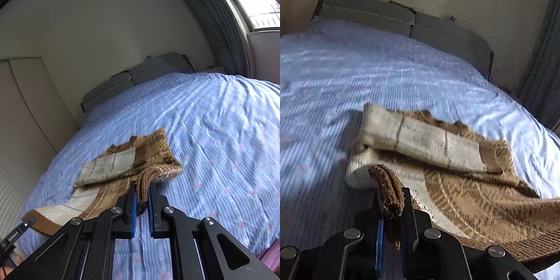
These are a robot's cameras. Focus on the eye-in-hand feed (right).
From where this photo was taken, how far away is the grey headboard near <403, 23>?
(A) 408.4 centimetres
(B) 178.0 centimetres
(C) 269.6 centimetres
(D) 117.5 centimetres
(B) 178.0 centimetres
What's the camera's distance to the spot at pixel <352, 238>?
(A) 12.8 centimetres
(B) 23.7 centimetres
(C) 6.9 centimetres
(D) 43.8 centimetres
(C) 6.9 centimetres
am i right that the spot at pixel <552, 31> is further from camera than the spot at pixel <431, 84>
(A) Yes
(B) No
(A) Yes
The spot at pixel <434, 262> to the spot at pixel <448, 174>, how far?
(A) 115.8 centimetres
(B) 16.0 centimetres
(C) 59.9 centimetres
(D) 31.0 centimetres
(D) 31.0 centimetres
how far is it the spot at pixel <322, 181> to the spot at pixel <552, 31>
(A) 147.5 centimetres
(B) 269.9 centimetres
(B) 269.9 centimetres
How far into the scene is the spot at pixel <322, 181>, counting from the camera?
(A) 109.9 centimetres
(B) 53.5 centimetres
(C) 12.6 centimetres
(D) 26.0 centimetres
(D) 26.0 centimetres
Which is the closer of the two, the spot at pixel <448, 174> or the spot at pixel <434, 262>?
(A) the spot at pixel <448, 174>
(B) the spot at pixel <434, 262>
(B) the spot at pixel <434, 262>
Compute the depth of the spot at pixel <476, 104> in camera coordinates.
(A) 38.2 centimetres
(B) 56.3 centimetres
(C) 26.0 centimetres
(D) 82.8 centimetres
(D) 82.8 centimetres
